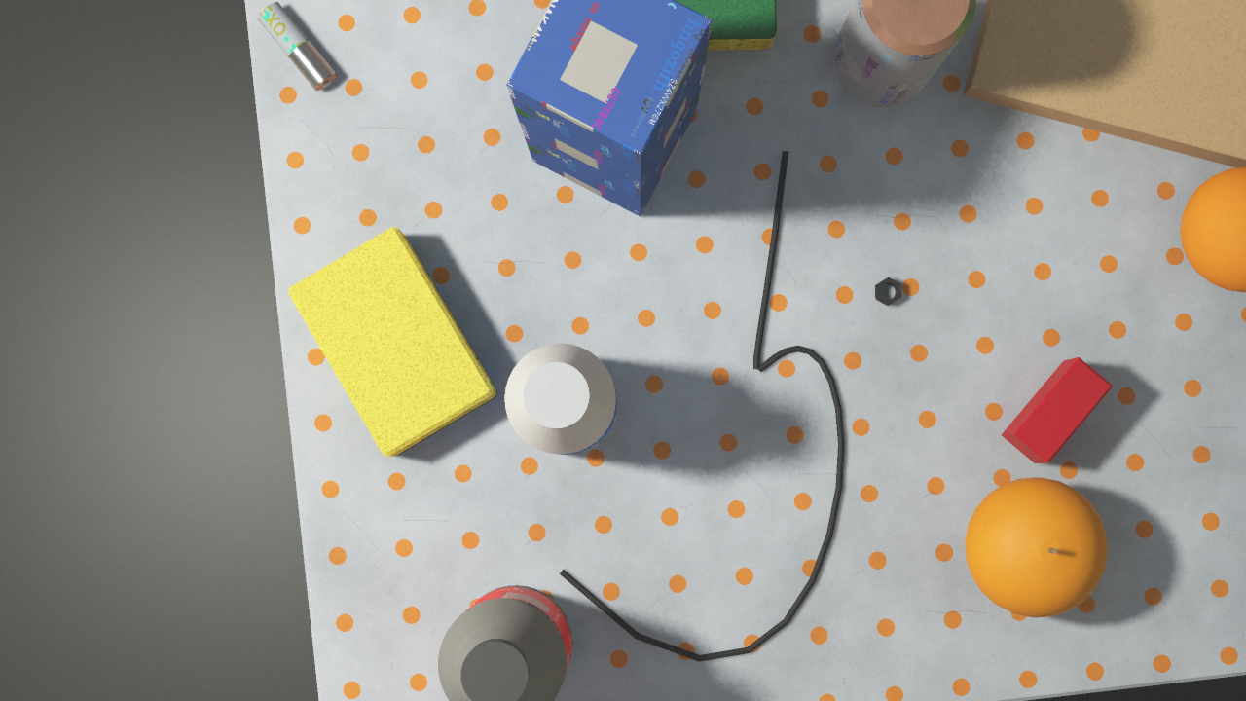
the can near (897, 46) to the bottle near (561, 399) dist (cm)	23
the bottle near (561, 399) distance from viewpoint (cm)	83
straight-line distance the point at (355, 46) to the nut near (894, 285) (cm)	31
